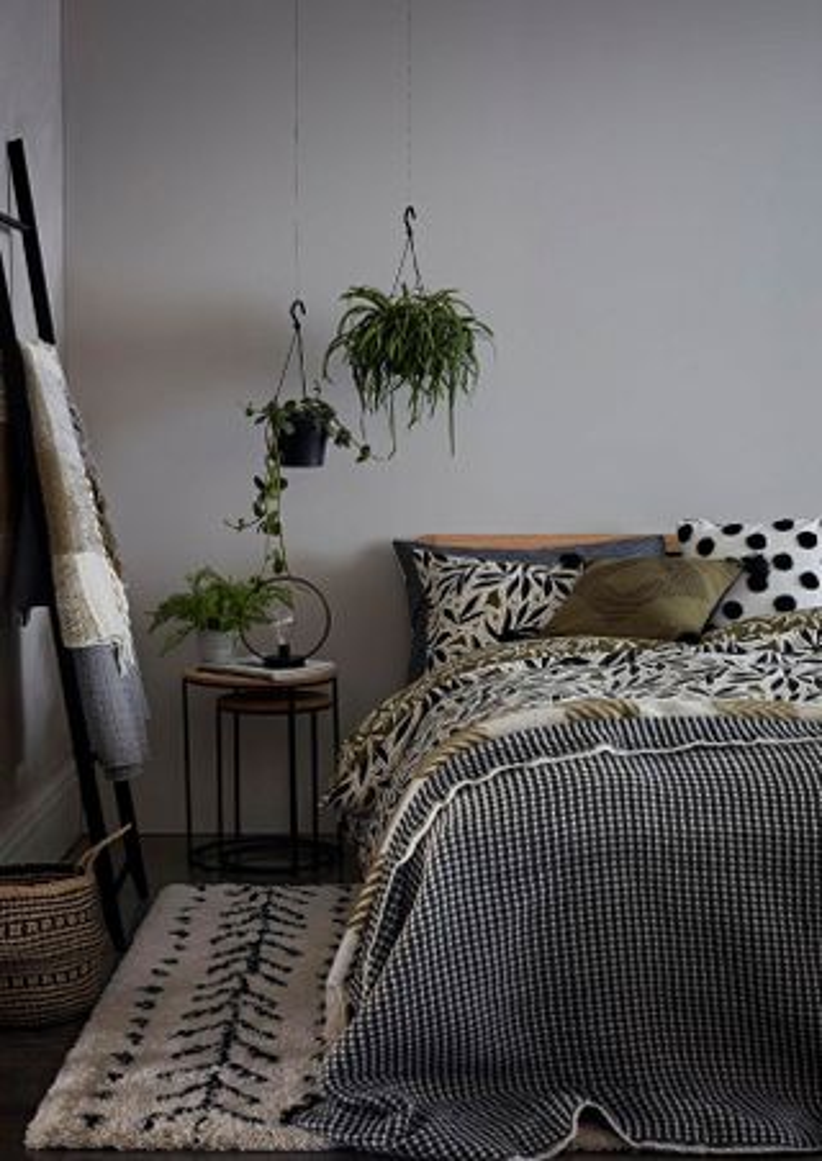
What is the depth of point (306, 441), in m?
5.56
